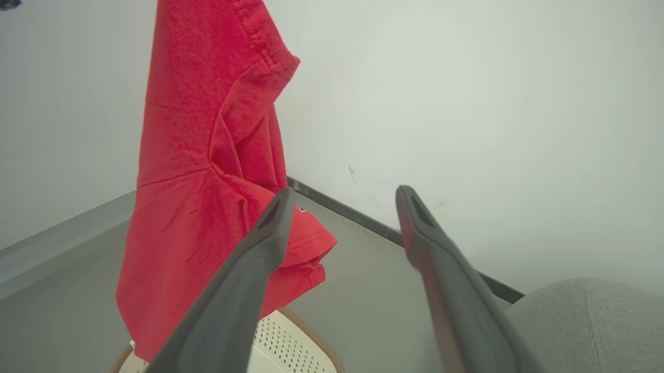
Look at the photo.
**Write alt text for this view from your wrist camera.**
A piece of red cloth hangs in front of a pale wall, with two grey gripper fingers reaching into view.

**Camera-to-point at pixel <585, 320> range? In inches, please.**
12.1 inches

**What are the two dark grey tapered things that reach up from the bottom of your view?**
Your gripper's fingers

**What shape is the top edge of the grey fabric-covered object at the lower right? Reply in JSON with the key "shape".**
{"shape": "rounded"}

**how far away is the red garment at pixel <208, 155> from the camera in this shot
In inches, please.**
6.1 inches

